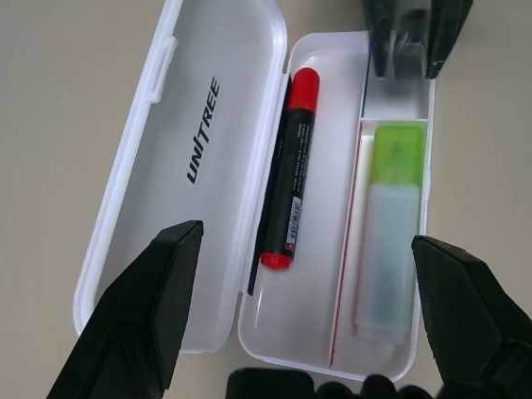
Give me the width of the highlighter at (390, 227), please. Use cm. Number only.

2.7

how big is the highlighter at (390, 227) lengthwise
Use cm. Number only.

11.9

Say how far the case at (265, 332) is from the highlighter at (390, 227). Use cm. Number only.

8.5

When you look at this picture and think about how far things are from the camera, which would you say is nearer, the lid at (185, 161) or the marker at (293, 169)?

lid

I'd like the distance from the camera to the highlighter at (390, 227). Use cm. Number only.

19.3

